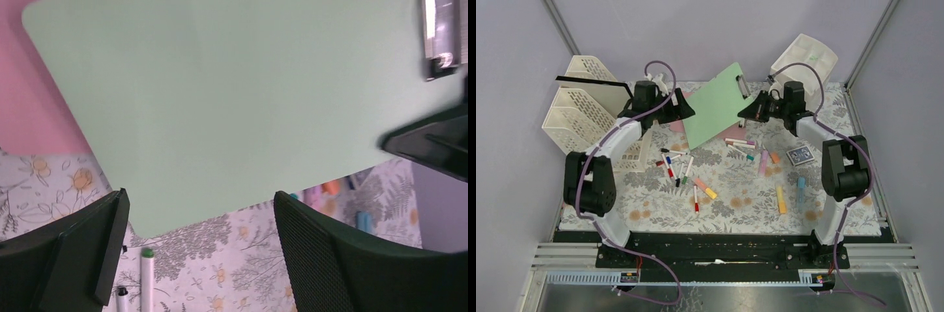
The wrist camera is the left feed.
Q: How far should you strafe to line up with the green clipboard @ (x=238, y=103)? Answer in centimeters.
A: 3.1 centimeters to the right
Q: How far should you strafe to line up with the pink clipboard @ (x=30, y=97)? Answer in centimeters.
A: 15.0 centimeters to the left
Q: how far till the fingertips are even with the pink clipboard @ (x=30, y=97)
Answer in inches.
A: 4.6 inches
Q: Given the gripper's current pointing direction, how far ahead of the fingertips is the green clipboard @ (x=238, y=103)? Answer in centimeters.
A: 9.9 centimeters
